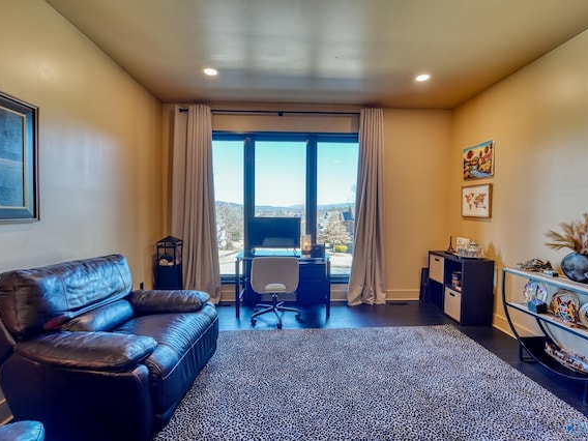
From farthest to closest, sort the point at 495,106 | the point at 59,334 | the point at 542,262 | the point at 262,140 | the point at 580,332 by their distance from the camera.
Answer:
the point at 262,140 > the point at 495,106 > the point at 542,262 > the point at 580,332 > the point at 59,334

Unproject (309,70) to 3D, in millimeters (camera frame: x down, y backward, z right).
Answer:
(-1637, -3048, 163)

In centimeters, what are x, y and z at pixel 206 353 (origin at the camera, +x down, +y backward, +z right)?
(109, -230, -72)

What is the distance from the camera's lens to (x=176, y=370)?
176cm

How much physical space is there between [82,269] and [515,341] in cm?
405

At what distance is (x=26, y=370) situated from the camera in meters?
1.52

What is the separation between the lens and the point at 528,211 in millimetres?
2854

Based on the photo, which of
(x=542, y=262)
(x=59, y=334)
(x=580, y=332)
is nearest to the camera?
(x=59, y=334)

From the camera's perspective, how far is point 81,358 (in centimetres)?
149

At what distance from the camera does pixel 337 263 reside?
4356 millimetres

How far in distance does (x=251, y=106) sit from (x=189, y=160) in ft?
3.85

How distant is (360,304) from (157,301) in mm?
2734

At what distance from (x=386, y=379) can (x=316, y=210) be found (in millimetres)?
2521

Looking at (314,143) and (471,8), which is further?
(314,143)

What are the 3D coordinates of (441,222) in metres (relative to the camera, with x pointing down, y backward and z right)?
(0.02, -4.23, 2.24)

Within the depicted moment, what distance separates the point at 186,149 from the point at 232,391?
3.09m

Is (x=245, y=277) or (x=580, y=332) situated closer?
(x=580, y=332)

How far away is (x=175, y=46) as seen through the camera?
258cm

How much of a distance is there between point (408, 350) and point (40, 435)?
8.75 feet

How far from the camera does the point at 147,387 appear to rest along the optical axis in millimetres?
1539

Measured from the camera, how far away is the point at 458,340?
291cm

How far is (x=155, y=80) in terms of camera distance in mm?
3284

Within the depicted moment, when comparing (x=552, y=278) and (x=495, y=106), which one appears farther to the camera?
(x=495, y=106)
